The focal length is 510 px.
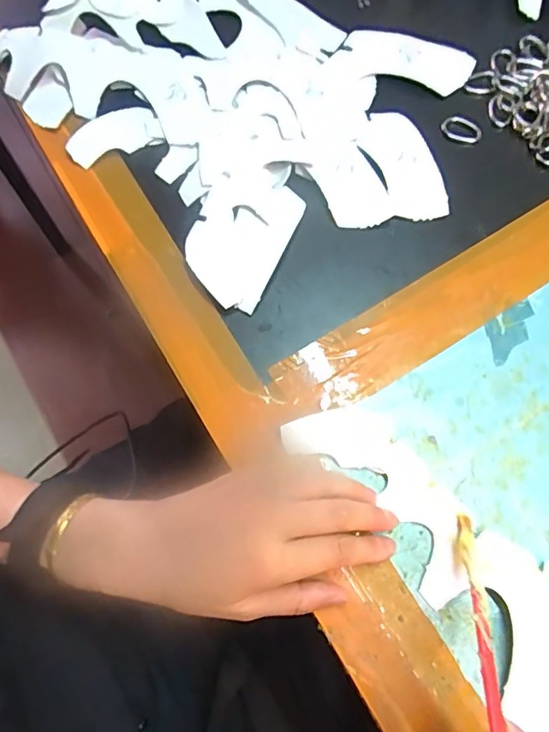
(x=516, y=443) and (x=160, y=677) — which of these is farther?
(x=160, y=677)

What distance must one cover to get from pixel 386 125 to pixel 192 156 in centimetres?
14.5

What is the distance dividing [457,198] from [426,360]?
0.128m

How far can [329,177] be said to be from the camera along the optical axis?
1.239 ft

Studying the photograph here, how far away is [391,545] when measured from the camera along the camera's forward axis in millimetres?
286

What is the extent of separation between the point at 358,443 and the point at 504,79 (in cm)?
31.5

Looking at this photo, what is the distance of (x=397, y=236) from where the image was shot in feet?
1.212

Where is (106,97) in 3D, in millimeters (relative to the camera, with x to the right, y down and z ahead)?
(-127, -199, 405)

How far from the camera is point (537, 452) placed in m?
0.312

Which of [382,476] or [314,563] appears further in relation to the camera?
[382,476]

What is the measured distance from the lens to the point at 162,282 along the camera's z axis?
1.162 feet

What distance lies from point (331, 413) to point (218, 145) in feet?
0.688

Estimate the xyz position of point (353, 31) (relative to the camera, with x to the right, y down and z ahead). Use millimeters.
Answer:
(62, -260, 432)

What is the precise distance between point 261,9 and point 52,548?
43.5cm

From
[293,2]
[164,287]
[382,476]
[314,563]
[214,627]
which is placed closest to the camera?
[314,563]

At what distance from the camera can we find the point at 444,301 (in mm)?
350

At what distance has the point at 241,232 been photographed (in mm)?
353

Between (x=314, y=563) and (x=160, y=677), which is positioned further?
(x=160, y=677)

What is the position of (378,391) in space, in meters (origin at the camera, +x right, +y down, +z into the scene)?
(0.067, 0.019, 0.326)

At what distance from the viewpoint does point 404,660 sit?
0.879 ft

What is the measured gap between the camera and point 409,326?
1.126 feet

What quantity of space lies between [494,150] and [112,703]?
0.483 m

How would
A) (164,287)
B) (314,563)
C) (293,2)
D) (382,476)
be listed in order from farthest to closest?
(293,2) → (164,287) → (382,476) → (314,563)
